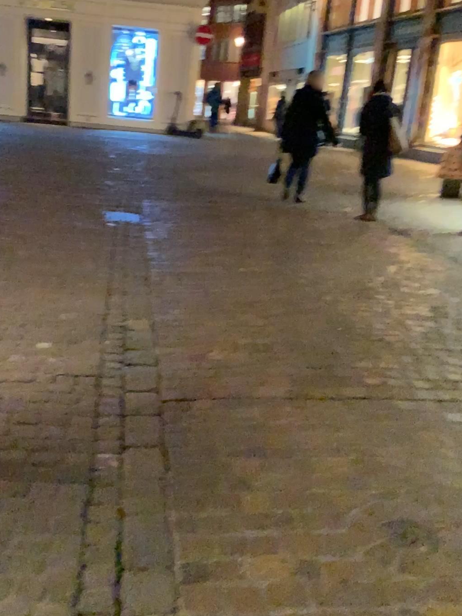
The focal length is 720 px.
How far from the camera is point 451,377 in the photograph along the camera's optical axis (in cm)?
371

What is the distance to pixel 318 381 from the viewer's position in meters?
3.44

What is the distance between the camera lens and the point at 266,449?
8.98 ft

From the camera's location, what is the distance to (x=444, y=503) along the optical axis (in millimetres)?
2487

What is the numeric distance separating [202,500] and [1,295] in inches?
92.3

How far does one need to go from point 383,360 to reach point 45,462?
6.47 ft

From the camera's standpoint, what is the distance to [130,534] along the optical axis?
2.15 meters

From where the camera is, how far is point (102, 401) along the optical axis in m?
3.02

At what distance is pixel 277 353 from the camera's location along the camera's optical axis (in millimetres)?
3747

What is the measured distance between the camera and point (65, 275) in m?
4.81

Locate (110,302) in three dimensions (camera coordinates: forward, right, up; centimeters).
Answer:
(436, -73, 3)

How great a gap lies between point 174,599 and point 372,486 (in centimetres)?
92

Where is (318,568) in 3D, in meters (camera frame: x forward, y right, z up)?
(2.07, 0.25, -0.74)

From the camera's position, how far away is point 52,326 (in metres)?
3.83

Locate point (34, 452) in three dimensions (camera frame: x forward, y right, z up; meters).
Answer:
(2.54, -0.70, -0.51)
